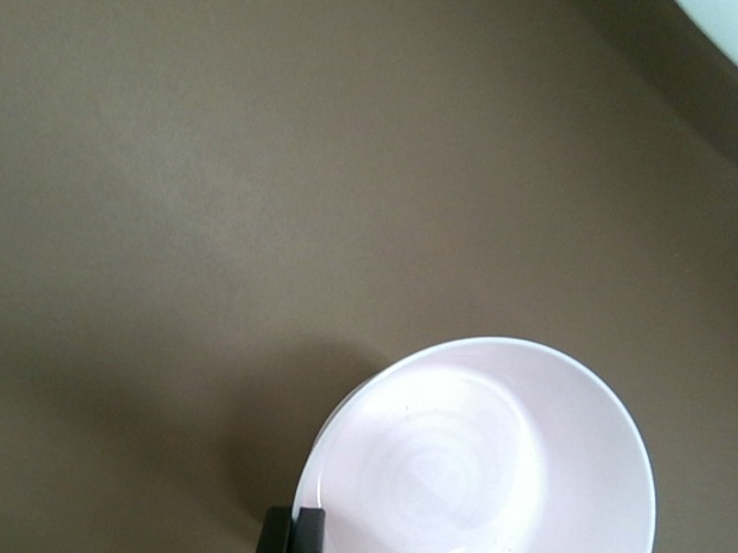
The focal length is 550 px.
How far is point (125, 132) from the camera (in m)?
0.274
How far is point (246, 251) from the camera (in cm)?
29.3
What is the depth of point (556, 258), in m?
0.337
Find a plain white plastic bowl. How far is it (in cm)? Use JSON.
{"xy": [481, 472], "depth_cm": 20.4}
